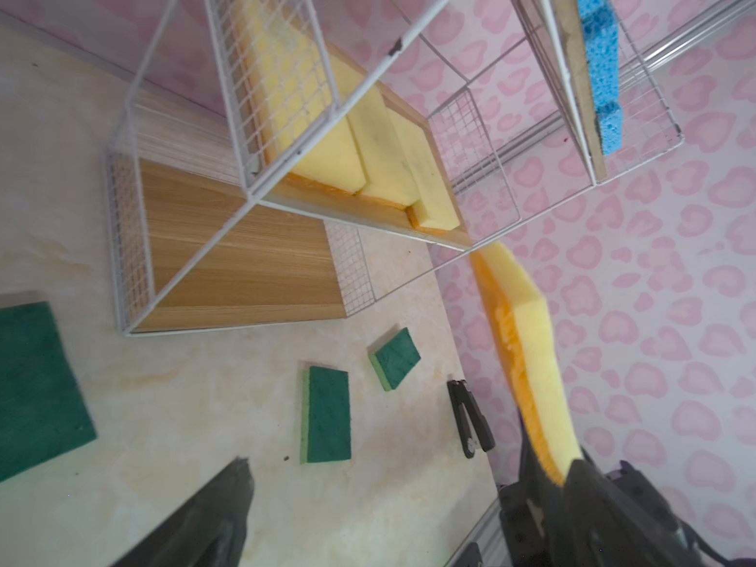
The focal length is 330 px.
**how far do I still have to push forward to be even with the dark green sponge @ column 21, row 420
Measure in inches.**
4.5

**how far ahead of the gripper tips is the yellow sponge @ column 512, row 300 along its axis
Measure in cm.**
5.5

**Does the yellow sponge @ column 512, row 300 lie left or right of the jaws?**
right

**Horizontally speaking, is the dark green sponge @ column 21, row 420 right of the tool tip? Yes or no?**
no

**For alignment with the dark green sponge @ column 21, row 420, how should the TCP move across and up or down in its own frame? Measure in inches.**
10.9 to the left, 3.8 down

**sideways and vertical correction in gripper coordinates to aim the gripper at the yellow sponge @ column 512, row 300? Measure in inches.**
1.8 to the right, 1.0 up

